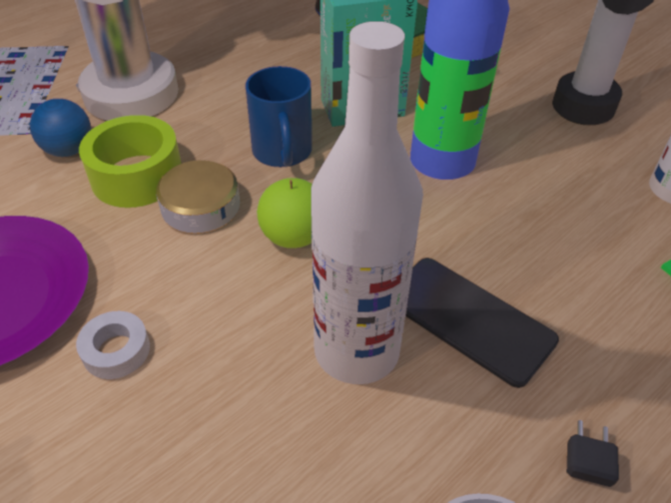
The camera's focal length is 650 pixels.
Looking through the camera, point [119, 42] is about 753 mm away.
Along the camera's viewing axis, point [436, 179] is 739 mm out.
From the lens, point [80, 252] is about 628 mm away.
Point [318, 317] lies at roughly 523 mm from the camera.
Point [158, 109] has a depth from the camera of 811 mm.
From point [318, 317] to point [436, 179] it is 285 mm.
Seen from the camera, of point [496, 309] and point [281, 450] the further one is point [496, 309].
